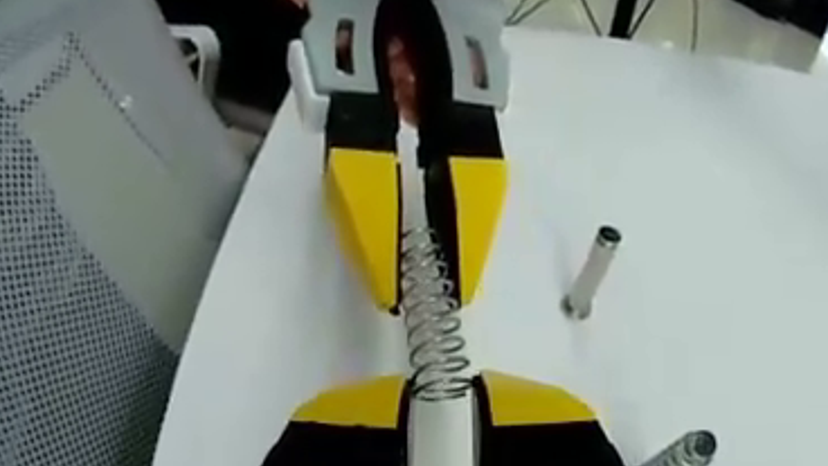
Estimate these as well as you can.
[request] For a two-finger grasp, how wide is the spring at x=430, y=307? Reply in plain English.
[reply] 1.5cm, roughly.
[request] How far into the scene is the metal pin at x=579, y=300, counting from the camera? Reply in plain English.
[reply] 22.9cm or so.
